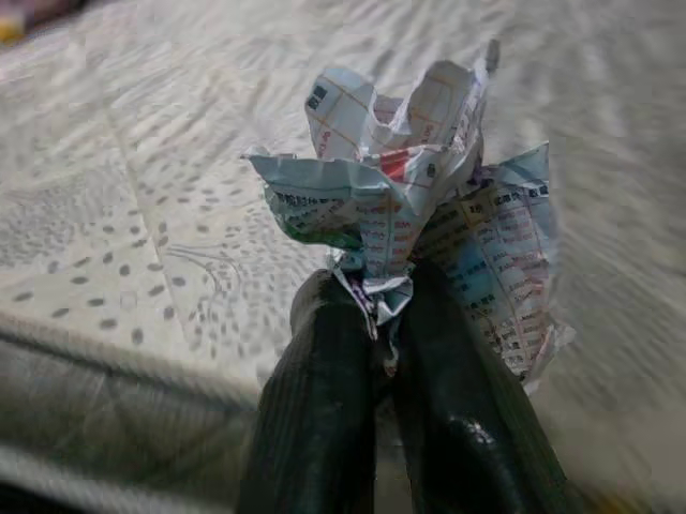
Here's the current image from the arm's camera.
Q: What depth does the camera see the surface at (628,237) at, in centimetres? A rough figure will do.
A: Its depth is about 20 centimetres.
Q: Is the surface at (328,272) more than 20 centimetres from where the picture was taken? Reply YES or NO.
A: NO
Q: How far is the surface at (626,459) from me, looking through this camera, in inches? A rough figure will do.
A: Roughly 5 inches.
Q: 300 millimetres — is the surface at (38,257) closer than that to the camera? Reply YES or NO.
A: YES
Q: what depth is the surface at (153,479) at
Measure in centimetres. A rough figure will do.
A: The camera is 17 centimetres from the surface at (153,479).
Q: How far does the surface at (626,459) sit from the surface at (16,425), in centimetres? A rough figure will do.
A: roughly 22 centimetres
